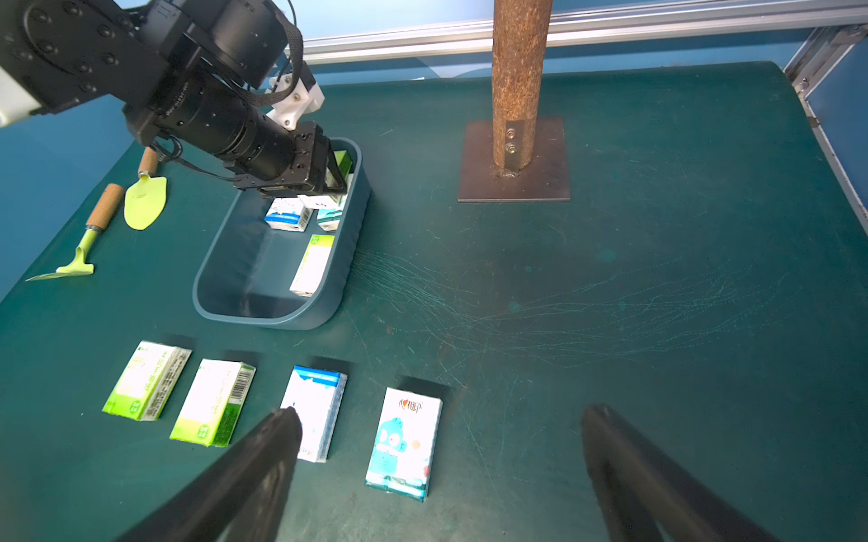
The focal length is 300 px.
The green-and-white packet at (312, 266) is the destination. Which way should the thin square brown plate at (513, 183) be pushed: left or right? Return JSON.
Answer: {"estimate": "left"}
which way does the light-blue cartoon packet at (287, 213) need to move to get to the thin square brown plate at (513, 183)? left or right? Return JSON.
Answer: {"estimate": "right"}
what's the camera-frame offset from the barcoded green packet at (213, 404) to the green-and-white packet at (312, 266) (left/right, up/down, forward/back)? Give it in centimetres. Use signs: + is right and up and forward. Return JSON.
Answer: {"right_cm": 8.1, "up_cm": 13.5, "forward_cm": 5.8}
